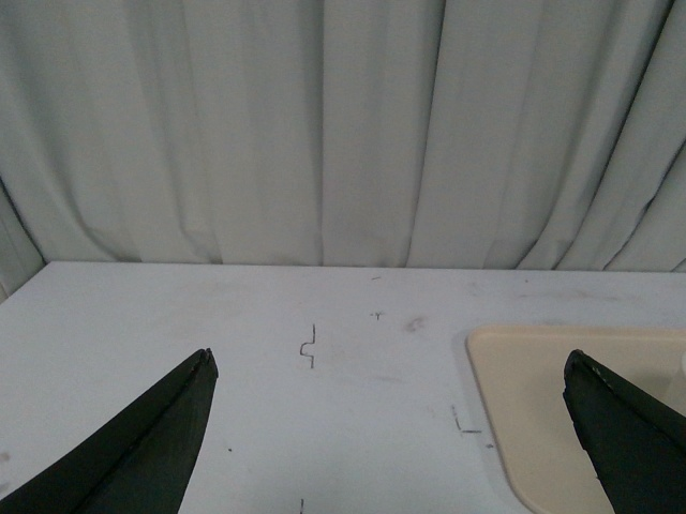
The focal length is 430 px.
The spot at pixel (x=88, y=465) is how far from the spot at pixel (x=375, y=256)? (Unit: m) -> 0.530 meters.
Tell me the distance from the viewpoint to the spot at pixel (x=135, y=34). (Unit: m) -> 0.428 meters.
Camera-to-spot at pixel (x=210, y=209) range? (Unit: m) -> 0.553 meters.
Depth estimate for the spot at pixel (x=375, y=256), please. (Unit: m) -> 0.586 meters.
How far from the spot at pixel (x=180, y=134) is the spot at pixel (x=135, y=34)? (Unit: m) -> 0.107 meters.
